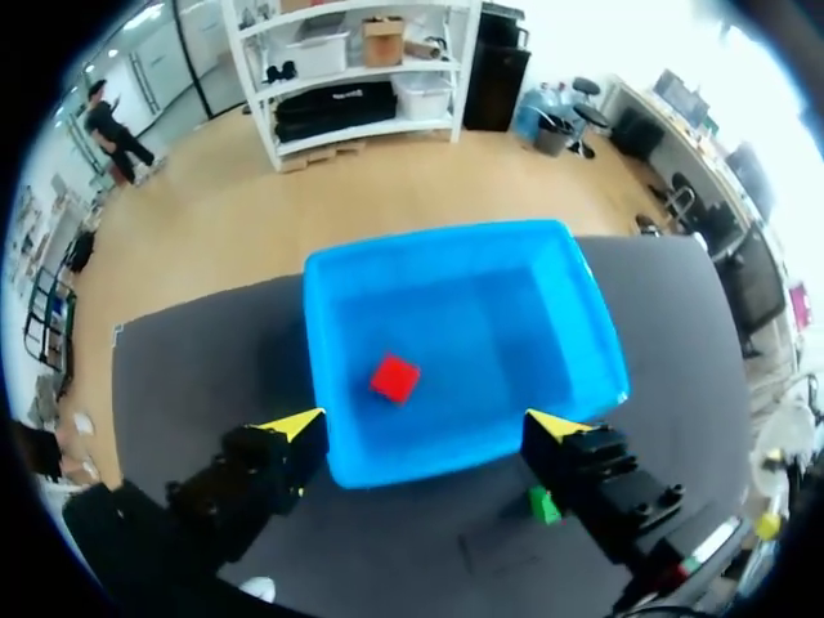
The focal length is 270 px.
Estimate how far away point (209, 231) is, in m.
1.17
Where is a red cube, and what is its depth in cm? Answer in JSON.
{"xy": [395, 379], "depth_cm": 20.0}
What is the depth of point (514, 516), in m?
0.19
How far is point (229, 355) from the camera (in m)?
0.23
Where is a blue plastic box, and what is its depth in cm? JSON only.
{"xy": [491, 305], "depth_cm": 26.0}
